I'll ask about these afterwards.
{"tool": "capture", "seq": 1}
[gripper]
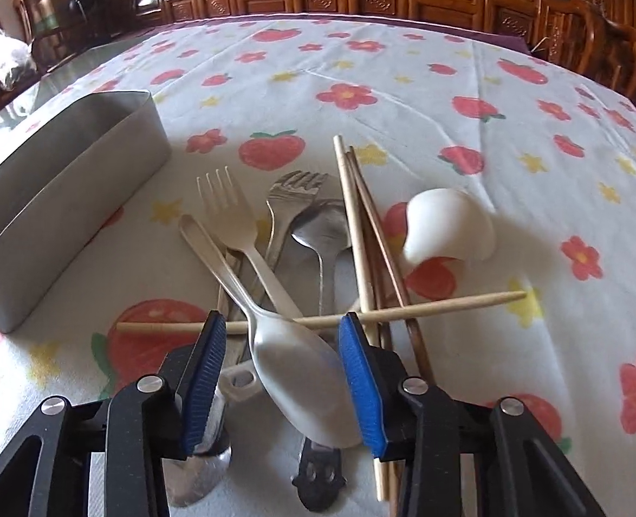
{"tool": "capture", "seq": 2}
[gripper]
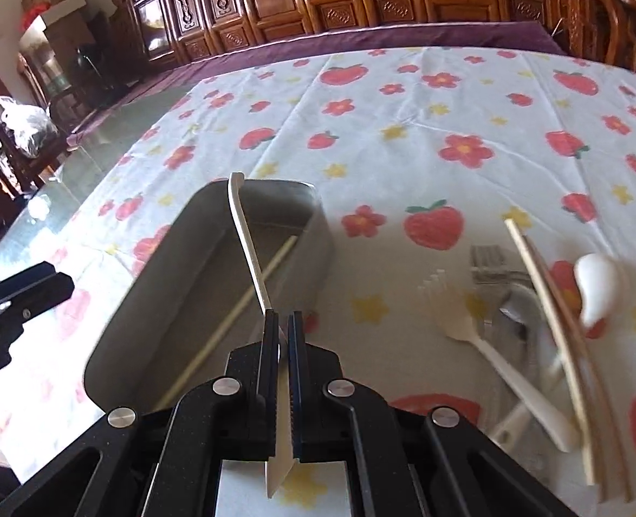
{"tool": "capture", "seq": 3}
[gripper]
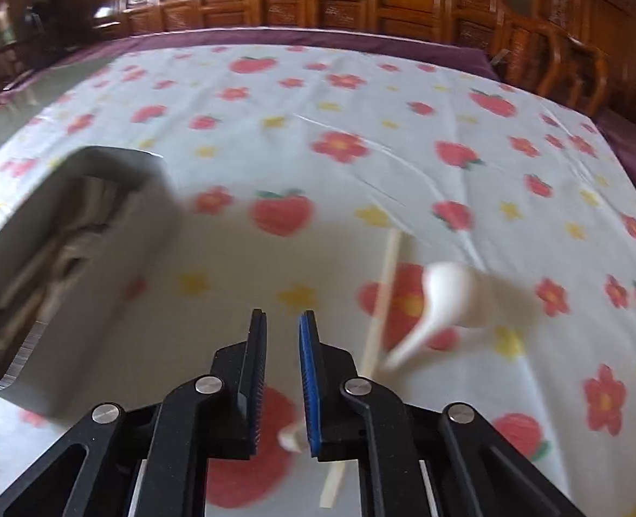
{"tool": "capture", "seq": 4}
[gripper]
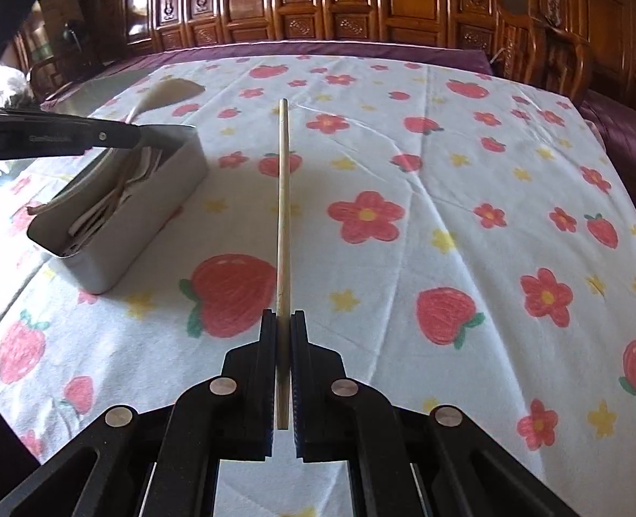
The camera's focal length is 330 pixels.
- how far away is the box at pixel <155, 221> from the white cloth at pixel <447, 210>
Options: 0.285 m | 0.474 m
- 0.285 m
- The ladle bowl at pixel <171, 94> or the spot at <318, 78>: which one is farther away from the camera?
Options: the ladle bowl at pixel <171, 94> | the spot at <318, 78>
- the spot at <318, 78>
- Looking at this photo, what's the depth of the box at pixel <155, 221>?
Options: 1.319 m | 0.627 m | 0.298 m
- 0.298 m
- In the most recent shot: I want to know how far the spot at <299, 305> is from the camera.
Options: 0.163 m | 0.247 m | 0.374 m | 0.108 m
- 0.247 m
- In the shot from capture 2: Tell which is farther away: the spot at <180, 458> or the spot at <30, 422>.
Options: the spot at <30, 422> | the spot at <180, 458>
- the spot at <30, 422>
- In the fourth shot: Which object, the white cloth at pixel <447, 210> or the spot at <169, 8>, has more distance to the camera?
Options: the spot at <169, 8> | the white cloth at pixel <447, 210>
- the spot at <169, 8>
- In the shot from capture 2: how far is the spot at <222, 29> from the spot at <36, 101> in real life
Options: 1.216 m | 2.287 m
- 1.216 m
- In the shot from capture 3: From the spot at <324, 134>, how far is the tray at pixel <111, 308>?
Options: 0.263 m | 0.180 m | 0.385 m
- 0.263 m
